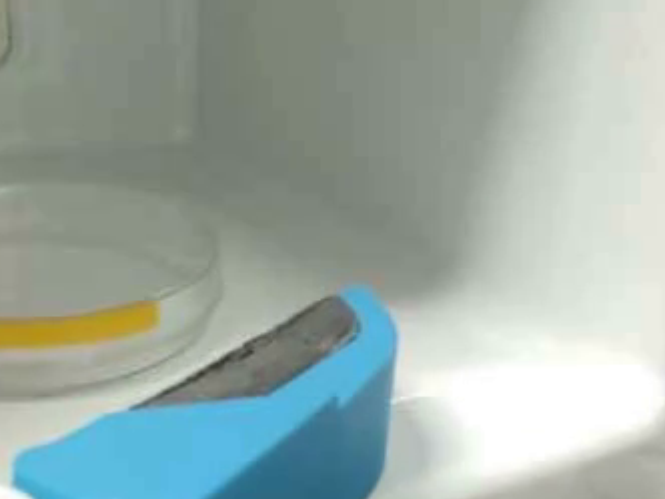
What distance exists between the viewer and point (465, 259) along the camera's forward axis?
275mm

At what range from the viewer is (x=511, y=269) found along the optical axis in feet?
0.84

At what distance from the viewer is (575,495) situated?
198mm

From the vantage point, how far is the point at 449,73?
0.27 metres

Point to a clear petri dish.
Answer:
[27,287]

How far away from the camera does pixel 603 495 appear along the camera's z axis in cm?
20.2

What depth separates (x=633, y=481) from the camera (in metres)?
0.20

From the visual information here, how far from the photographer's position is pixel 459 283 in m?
0.28
